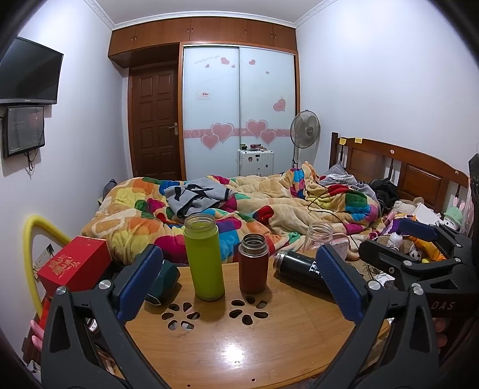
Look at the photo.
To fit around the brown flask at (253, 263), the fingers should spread 5.8 centimetres.
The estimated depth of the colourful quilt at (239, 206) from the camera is 91.9 centimetres.
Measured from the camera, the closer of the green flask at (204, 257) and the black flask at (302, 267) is the green flask.
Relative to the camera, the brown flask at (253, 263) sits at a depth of 32.8 centimetres.
